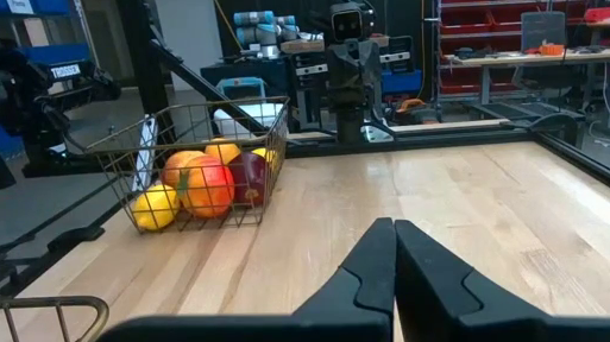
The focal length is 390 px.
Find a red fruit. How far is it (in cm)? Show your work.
Pixel: (247, 166)
Endpoints: (233, 177), (265, 181)
Size in the image = √((265 − 233)² + (181 − 177)²) = 32 px
True size ≈ 4.3 cm
Depth = focal length × true size ÷ size in the image = 390 × 4.3 ÷ 32 = 52.4 cm
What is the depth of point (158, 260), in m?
0.438
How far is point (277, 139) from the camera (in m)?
0.678
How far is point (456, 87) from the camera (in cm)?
409.0
